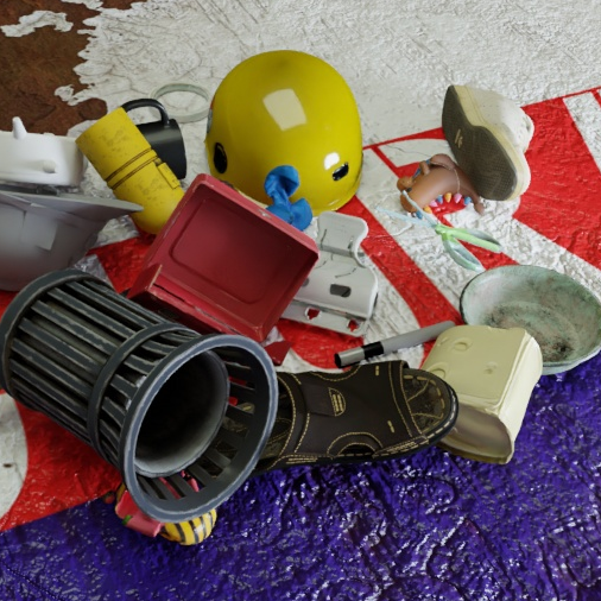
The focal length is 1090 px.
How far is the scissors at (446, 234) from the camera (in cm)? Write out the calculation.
Opposite edges: (380, 208), (499, 252)
Real size parallel to the image plane ≈ 14.7 cm
Apparent size = √((499 - 380)² + (252 - 208)²) = 127 px
Depth = focal length · real size / apparent size = 1090 · 14.7 / 127 = 126.2 cm
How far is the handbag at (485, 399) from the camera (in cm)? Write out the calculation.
Opposite edges: (479, 324), (479, 461)
Real size parallel to the image plane ≈ 13.4 cm
Apparent size = 461 - 324 = 137 px
Depth = focal length · real size / apparent size = 1090 · 13.4 / 137 = 106.6 cm
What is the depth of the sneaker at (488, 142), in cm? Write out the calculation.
Opposite edges: (488, 90), (488, 199)
Real size parallel to the image plane ≈ 14.1 cm
Apparent size = 199 - 90 = 109 px
Depth = focal length · real size / apparent size = 1090 · 14.1 / 109 = 141.0 cm
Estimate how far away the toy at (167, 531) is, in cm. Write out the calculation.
Opposite edges: (102, 497), (214, 526)
Real size parallel to the image plane ≈ 10.4 cm
Apparent size = √((214 - 102)² + (526 - 497)²) = 116 px
Depth = focal length · real size / apparent size = 1090 · 10.4 / 116 = 97.7 cm
